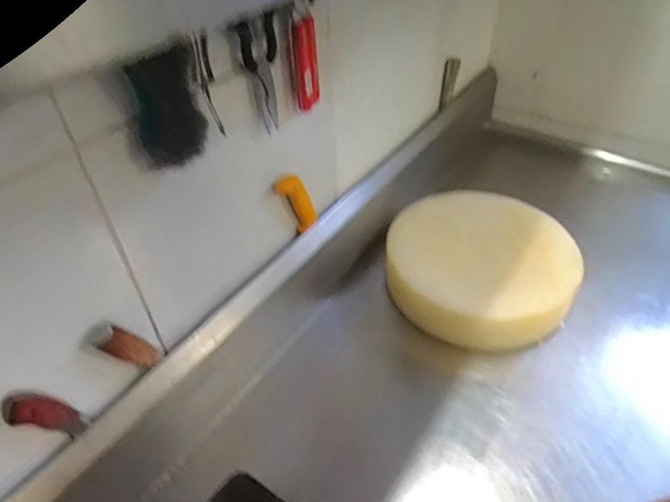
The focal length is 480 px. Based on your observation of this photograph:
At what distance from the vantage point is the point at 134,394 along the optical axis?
61.3 cm

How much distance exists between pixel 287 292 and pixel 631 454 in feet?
2.053

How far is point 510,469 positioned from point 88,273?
0.646 m

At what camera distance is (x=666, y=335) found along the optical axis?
98.2cm

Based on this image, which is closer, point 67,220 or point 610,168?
point 67,220

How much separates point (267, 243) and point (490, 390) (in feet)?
1.463

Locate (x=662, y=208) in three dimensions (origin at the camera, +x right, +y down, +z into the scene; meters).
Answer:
(0.816, -0.106, 1.181)

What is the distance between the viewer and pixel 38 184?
569 mm

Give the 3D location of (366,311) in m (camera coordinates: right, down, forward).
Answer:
(0.062, 0.119, 0.945)

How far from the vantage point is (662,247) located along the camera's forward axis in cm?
114.5

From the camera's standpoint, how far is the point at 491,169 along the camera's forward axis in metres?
1.471

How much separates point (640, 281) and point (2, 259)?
110.1 cm

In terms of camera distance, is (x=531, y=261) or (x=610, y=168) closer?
(x=531, y=261)

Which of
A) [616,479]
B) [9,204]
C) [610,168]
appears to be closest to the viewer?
[9,204]

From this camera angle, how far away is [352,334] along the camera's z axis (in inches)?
37.32

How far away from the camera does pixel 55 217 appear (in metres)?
0.585

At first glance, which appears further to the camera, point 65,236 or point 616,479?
point 616,479

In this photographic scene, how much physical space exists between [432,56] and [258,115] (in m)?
0.539

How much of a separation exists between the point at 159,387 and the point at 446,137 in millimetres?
1067

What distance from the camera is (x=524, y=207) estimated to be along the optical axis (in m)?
0.983

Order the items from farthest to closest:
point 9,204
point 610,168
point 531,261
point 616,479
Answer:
point 610,168 → point 531,261 → point 616,479 → point 9,204

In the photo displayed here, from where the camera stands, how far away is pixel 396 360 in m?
0.928

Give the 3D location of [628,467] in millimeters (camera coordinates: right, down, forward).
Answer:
(431, 318, 701)
